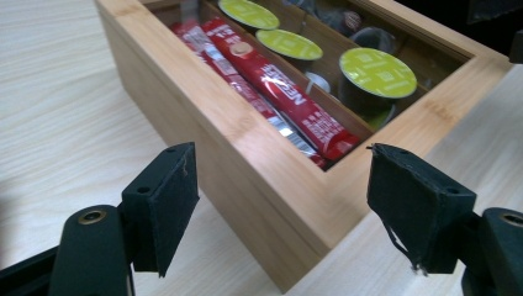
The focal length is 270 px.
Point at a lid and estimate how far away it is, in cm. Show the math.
Pixel: (378, 73)
Edge pixels: (340, 58), (414, 87)
Size in pixels = √((414 − 340)² + (87 − 58)²) = 79 px
Physical size ≈ 5.3 cm
Distance from the camera = focal length × physical size / size in pixels = 270 × 5.3 / 79 = 18.1 cm
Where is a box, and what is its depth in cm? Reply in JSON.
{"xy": [291, 206], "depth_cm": 10.8}
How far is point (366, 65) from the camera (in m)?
0.183
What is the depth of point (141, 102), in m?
0.226
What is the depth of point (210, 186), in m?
0.180
